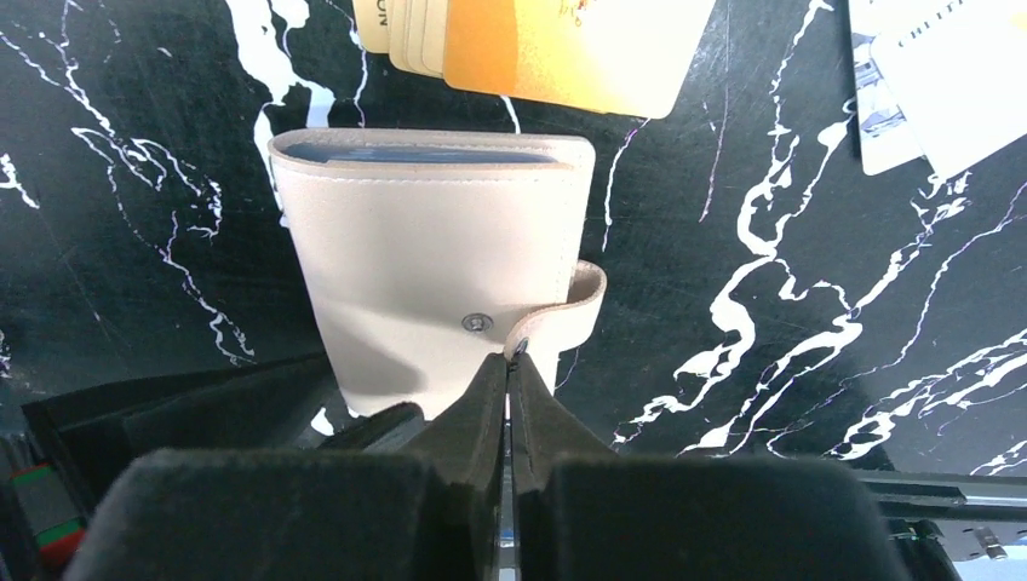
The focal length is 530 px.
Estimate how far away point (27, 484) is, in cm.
11.7
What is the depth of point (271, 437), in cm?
17.1
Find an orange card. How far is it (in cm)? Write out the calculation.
Pixel: (569, 47)
Opposite edges: (443, 59), (690, 59)
Span in the image = 690 - 443 = 247 px
Physical span ≈ 5.4 cm
Depth = focal length × physical span / span in the image = 530 × 5.4 / 247 = 11.6 cm
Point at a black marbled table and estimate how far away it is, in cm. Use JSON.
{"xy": [751, 304], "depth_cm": 18.2}
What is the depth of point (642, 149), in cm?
13.8
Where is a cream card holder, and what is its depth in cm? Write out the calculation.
Pixel: (424, 242)
Opposite edges: (304, 280), (578, 254)
Span in the image = √((578 - 304)² + (280 - 254)²) = 275 px
Physical span ≈ 7.5 cm
Depth = focal length × physical span / span in the image = 530 × 7.5 / 275 = 14.5 cm
